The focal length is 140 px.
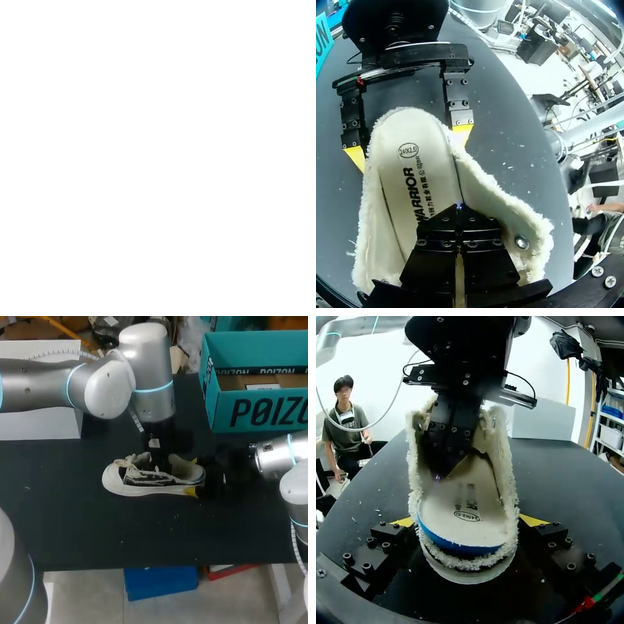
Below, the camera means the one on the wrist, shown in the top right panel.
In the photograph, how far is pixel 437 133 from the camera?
100 mm

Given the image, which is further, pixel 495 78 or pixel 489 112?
pixel 495 78

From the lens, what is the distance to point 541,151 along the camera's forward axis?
0.198 meters

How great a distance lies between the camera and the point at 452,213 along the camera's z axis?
89 mm

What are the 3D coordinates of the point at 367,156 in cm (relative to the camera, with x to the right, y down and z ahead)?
(-7.3, 0.1, 7.8)

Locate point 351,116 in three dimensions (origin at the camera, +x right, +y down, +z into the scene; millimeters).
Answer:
(-97, -32, 76)

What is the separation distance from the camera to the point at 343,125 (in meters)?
0.074

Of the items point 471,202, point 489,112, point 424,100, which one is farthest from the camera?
point 489,112

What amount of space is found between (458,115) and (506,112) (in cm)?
10.7

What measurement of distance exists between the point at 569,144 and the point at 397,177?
108.6 centimetres

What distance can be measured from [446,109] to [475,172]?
2.52 inches

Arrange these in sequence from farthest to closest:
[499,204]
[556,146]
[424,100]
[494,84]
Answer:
1. [556,146]
2. [494,84]
3. [424,100]
4. [499,204]

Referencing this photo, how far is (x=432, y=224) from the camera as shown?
76mm

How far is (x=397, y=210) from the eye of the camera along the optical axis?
3.50 inches

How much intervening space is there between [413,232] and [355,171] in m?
0.094

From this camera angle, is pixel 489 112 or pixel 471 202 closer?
pixel 471 202

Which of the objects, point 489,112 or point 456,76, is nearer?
point 456,76

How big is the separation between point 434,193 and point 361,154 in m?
0.070

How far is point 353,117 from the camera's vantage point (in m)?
0.078

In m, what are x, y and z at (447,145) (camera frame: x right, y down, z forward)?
(-0.017, -0.007, 0.102)

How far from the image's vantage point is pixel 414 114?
0.309 ft

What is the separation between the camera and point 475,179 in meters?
0.086

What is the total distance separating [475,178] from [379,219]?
7.5 centimetres
